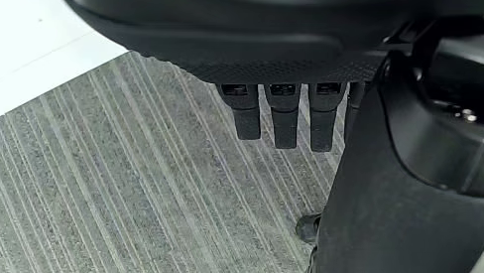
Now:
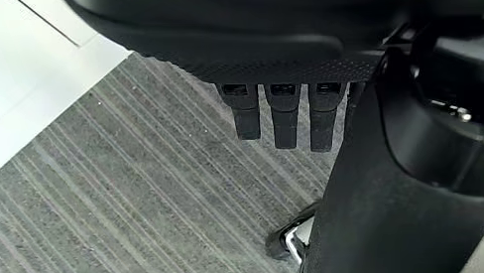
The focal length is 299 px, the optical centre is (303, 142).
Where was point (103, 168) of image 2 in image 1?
[169, 106]
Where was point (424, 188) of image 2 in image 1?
on the gripper
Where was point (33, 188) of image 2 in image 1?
[101, 104]
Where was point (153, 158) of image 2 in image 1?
[216, 110]
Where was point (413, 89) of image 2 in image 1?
on the gripper
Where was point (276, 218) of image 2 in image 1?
[313, 203]
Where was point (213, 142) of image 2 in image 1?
hidden
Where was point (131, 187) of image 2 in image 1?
[189, 131]
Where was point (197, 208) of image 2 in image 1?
[243, 170]
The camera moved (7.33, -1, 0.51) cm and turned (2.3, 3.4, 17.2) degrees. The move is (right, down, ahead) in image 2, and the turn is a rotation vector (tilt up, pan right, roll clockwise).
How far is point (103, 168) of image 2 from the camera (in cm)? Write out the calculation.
Same point in image 1: (169, 106)
Lens distortion: small
Without the rotation = (169, 106) rotated by (-2.3, -3.4, -17.2) degrees = (144, 162)
Parallax in x = 144 - 103 = 41 px
Pixels from centre = 144 - 303 = -159 px
Depth = (focal length * move right - pixels from centre * move ahead) / parallax = (299 * 7.33 - (-159) * 0.51) / 41 = (2191.67 - (-81.09)) / 41 = 2272.76 / 41 = 55.4 cm
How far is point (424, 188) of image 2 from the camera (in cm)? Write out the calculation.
Same point in image 1: it moves with the camera, so can't triangulate
Depth by eye ≈ 5.7 cm
